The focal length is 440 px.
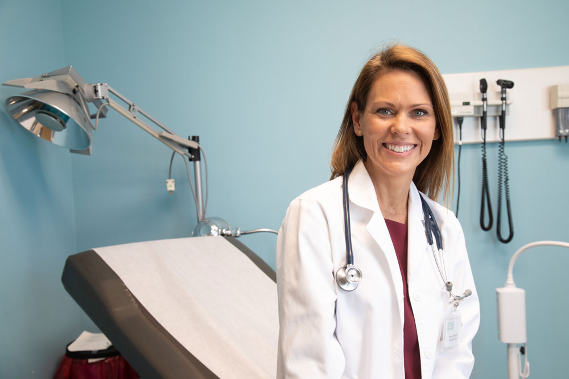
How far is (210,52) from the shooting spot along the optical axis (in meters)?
2.35

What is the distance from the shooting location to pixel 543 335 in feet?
7.03

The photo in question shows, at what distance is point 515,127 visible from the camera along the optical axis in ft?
7.06

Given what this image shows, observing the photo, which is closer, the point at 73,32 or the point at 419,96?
the point at 419,96

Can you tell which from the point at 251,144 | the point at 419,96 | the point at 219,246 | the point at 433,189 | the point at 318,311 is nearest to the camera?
the point at 318,311

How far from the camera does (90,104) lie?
2.42 m

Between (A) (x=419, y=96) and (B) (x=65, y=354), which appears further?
(B) (x=65, y=354)

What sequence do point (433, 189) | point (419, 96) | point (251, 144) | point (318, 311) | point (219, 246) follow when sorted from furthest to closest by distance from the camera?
point (251, 144), point (219, 246), point (433, 189), point (419, 96), point (318, 311)

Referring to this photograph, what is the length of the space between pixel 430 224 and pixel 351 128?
1.04 ft

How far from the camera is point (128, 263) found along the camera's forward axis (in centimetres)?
158

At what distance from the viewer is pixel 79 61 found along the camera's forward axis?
2.38 metres

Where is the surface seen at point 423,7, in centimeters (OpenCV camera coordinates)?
(70, -92, 222)

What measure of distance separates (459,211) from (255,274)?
1.09 m

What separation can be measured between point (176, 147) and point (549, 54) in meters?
1.86

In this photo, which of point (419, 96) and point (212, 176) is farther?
point (212, 176)

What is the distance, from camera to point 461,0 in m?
2.20

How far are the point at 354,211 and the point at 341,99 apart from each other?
1.39 m

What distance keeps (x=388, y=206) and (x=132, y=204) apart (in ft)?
5.45

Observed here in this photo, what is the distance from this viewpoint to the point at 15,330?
1.84 m

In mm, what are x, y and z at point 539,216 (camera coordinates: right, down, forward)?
(1253, 132, 2162)

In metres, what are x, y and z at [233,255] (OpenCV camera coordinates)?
(-0.22, 0.29, 1.92)

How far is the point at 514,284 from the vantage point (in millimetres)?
1383

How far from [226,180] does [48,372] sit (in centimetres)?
123
